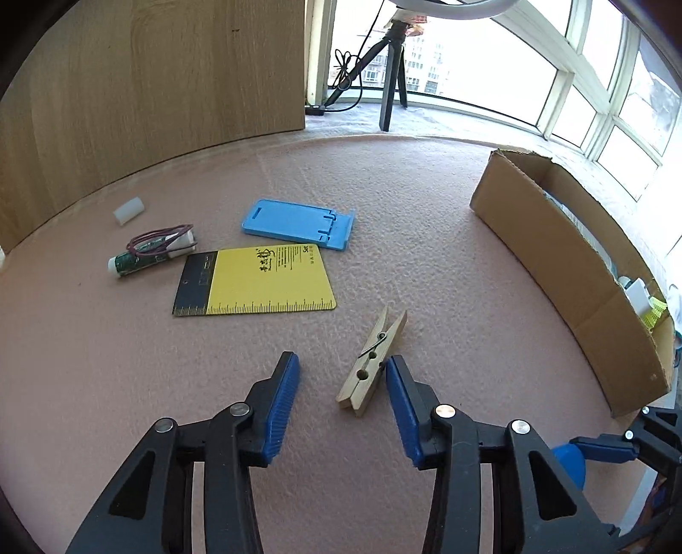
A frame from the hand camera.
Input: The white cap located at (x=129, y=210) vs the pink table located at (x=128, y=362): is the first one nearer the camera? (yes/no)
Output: no
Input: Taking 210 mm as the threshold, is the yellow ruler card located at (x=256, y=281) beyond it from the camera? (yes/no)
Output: no
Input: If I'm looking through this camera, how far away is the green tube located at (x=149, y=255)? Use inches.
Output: Looks like 5.7 in.
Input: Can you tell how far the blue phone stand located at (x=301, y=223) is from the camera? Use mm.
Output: The blue phone stand located at (x=301, y=223) sits about 181 mm away.
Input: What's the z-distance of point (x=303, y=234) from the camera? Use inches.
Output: Maybe 6.9 in.
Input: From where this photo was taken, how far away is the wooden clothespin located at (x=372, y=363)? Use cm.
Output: 12.4 cm from the camera.
